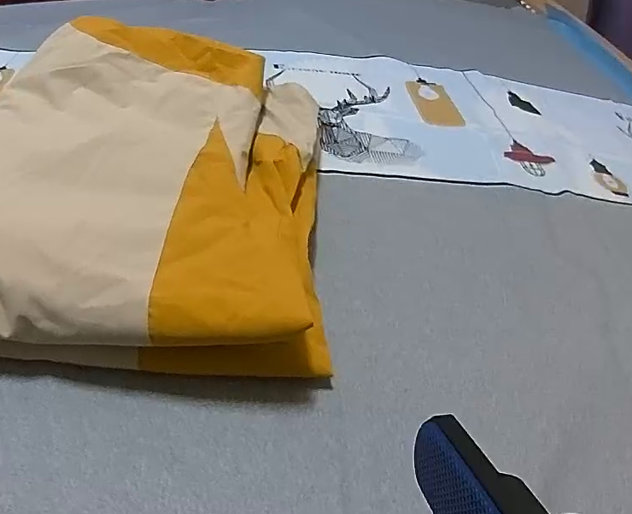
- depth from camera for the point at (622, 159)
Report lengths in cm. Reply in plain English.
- Estimated at 68.2 centimeters.
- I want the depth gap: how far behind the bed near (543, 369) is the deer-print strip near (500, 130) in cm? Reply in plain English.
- Around 27.5 centimeters deeper.
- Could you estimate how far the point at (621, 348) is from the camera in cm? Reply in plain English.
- About 42.1 centimeters from the camera.
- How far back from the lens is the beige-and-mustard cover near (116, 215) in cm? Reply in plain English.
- Looks like 33.7 centimeters.
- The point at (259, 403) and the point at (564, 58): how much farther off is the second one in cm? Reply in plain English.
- Roughly 63.7 centimeters farther from the camera.
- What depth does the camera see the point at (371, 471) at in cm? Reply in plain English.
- Approximately 31.1 centimeters.
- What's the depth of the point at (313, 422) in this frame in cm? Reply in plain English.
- About 32.9 centimeters from the camera.
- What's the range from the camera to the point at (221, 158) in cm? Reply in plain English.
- Roughly 40.7 centimeters.
